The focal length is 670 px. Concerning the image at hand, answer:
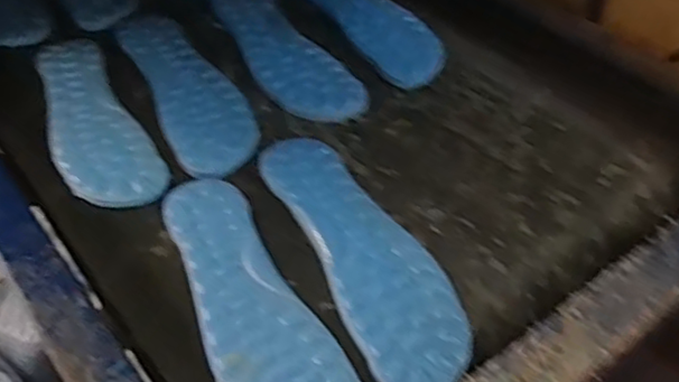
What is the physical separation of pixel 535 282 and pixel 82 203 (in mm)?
358

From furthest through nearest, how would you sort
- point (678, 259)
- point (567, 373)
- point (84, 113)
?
1. point (84, 113)
2. point (678, 259)
3. point (567, 373)

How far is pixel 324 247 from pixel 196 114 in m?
0.183

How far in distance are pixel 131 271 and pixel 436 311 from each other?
0.727 ft

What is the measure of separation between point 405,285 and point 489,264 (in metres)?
0.073

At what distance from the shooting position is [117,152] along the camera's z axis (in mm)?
551

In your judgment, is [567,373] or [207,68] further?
[207,68]

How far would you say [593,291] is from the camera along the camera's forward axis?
1.588 feet

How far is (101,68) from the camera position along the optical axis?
24.54 inches

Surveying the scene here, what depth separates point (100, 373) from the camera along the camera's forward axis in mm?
413

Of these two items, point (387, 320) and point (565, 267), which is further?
point (565, 267)

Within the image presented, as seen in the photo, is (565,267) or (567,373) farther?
(565,267)

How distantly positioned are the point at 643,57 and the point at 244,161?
15.49 inches

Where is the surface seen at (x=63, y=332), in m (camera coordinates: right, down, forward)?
(-0.188, 0.096, 0.431)

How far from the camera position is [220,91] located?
616 millimetres

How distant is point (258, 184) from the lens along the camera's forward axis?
0.544m

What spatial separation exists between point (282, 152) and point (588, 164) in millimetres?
252

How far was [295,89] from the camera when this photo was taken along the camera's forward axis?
0.627 meters

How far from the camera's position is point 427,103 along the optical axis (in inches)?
24.62

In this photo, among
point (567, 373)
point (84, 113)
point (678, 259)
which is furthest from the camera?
point (84, 113)

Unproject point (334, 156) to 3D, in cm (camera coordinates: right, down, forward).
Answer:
(-0.7, -2.8, 56.4)

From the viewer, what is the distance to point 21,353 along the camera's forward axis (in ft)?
3.150

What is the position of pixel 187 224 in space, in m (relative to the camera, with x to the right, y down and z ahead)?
(-0.119, 0.026, 0.507)
